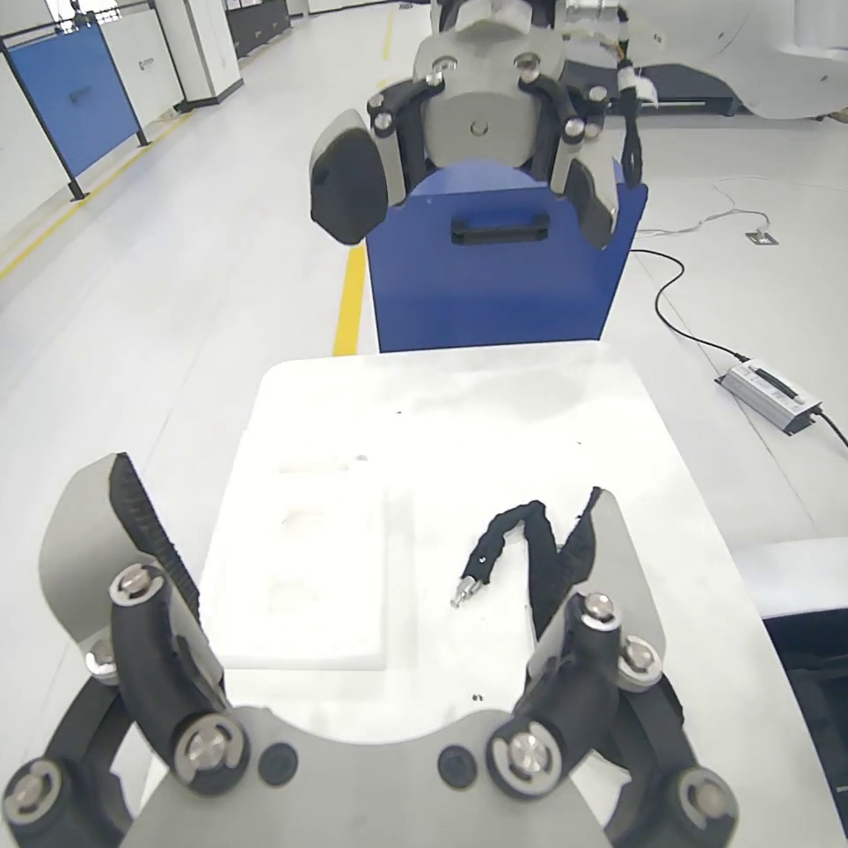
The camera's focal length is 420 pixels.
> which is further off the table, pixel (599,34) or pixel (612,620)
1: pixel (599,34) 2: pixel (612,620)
1
